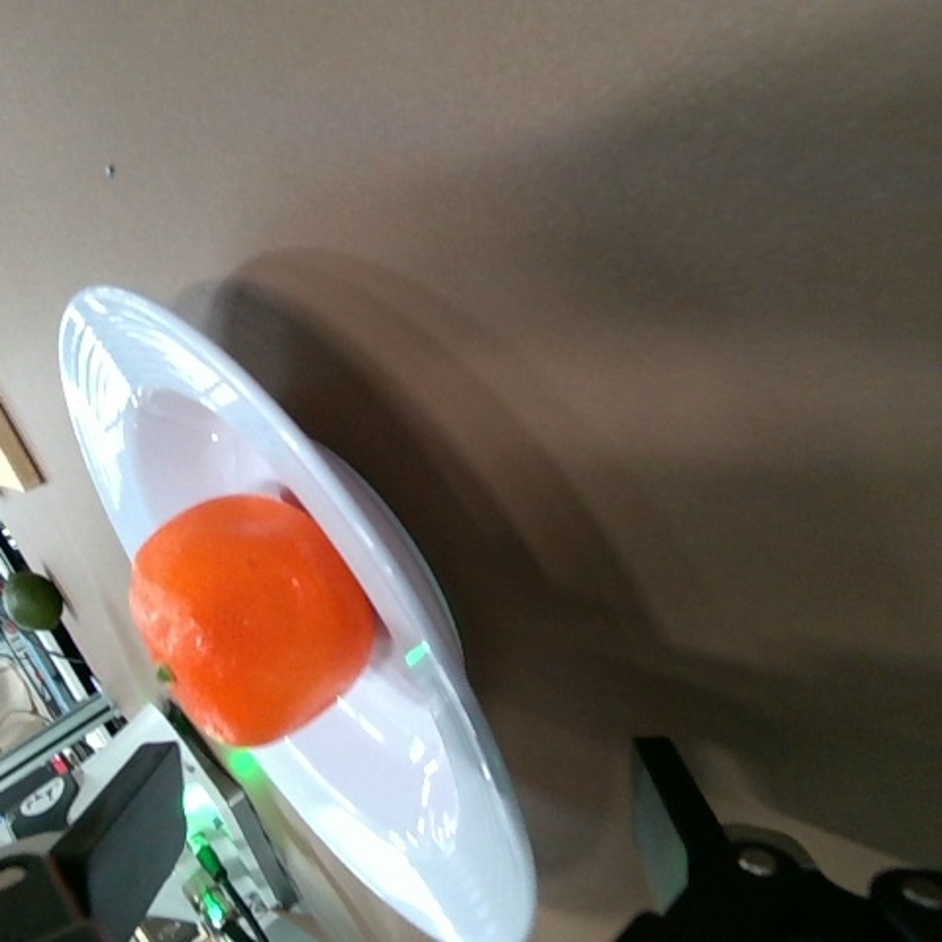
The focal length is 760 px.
### Does the end effector have to travel left to line up with the orange located at (256,623)?
Yes.

### Going 7 cm along the direction the fingers point: short of the orange located at (256,623) still?
No.

### How should the TCP move vertically in its camera image, up or down, to point straight at the orange located at (256,623)?
Up.

